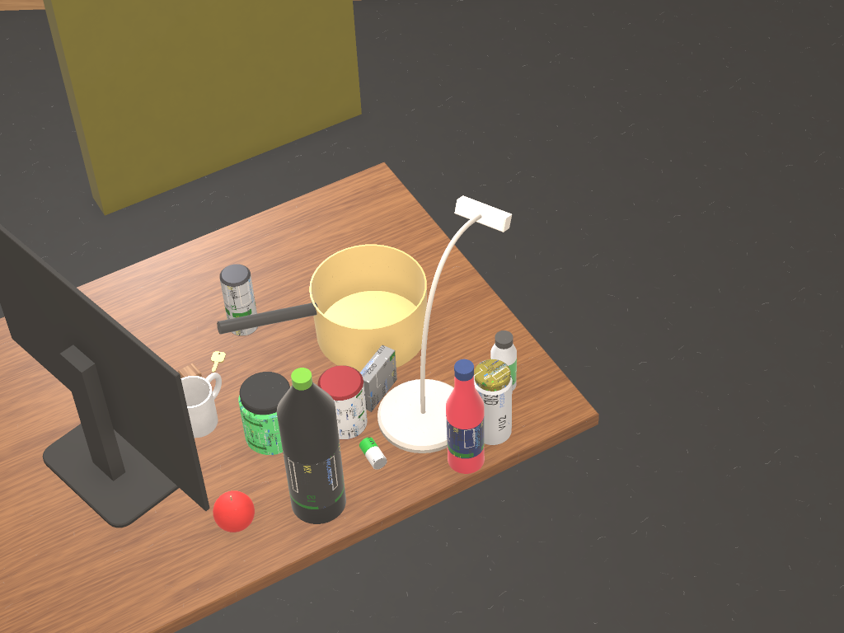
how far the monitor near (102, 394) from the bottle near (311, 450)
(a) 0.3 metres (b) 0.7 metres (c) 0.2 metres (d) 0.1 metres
(a) 0.3 metres
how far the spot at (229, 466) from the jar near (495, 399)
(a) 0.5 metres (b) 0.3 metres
(a) 0.5 metres
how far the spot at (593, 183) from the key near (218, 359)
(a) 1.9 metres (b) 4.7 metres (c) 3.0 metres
(a) 1.9 metres
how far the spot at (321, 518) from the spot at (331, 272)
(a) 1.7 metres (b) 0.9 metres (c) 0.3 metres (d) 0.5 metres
(d) 0.5 metres
